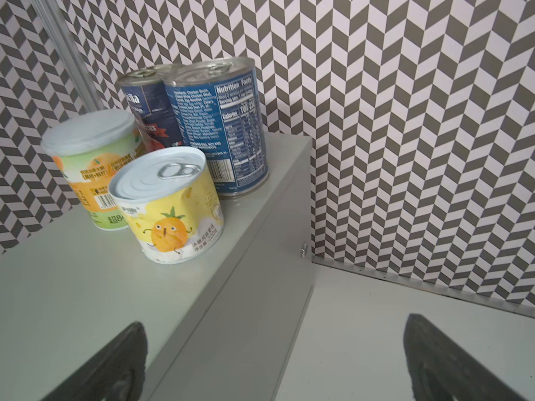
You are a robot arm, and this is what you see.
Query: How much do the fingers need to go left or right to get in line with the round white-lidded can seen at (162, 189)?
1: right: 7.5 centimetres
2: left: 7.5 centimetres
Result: 2
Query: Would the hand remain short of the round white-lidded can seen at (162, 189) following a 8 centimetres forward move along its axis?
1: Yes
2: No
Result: 1
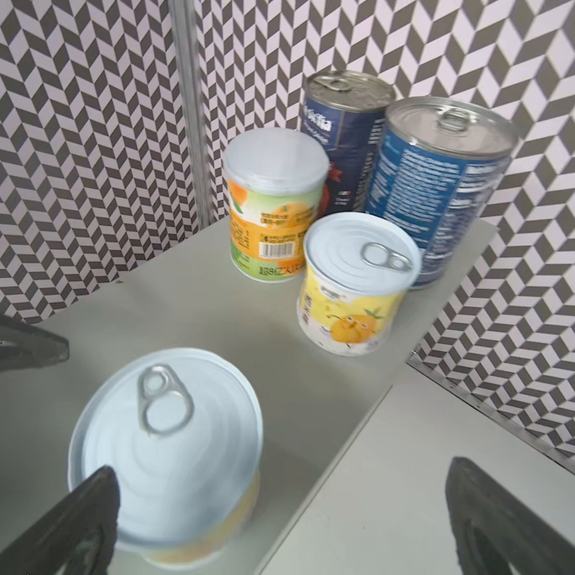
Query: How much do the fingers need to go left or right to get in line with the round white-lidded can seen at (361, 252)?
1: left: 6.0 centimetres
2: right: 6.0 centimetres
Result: 2
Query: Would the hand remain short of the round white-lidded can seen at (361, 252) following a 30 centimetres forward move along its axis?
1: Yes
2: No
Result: 2
